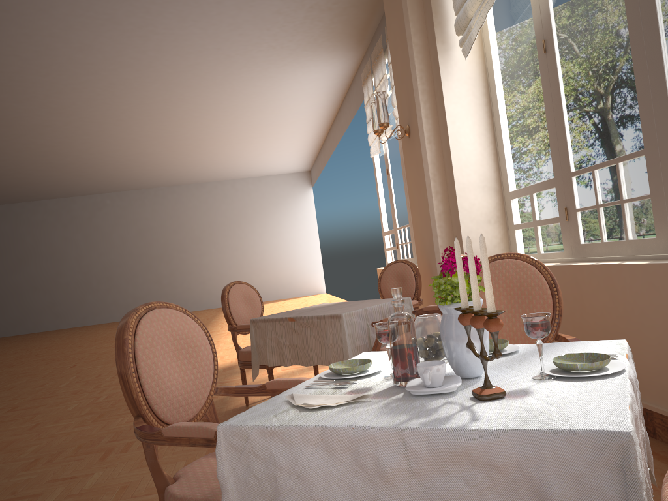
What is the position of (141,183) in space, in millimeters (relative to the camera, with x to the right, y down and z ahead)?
(-5681, -2185, 17105)

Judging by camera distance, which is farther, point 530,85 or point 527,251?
point 527,251

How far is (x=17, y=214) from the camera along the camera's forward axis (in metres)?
17.7

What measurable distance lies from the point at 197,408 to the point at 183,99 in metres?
8.72

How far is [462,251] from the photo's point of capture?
4220mm

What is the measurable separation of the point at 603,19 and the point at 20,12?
5.80 metres

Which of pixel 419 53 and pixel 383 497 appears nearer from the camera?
pixel 383 497

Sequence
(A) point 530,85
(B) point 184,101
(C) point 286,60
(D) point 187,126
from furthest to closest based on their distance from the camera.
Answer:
(D) point 187,126, (B) point 184,101, (C) point 286,60, (A) point 530,85

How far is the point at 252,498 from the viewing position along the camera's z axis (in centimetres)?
117

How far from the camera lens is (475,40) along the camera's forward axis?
4.25 m

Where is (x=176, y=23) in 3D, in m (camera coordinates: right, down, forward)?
(-1.85, -2.75, 6.80)

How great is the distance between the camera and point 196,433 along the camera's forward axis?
1.43 meters

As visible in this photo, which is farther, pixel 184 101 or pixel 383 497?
pixel 184 101

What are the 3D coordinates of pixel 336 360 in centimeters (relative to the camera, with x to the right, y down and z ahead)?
(2, 60, 339)

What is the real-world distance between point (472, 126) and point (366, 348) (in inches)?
73.6

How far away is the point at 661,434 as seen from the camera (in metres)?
2.57

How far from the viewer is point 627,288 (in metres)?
2.68

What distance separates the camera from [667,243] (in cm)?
259

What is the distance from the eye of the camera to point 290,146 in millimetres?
14569

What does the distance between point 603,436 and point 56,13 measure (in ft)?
22.7

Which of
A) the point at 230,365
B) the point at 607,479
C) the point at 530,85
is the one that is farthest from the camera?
the point at 230,365

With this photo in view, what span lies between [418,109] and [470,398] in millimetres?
3557

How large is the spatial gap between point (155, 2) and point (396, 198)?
3595 mm
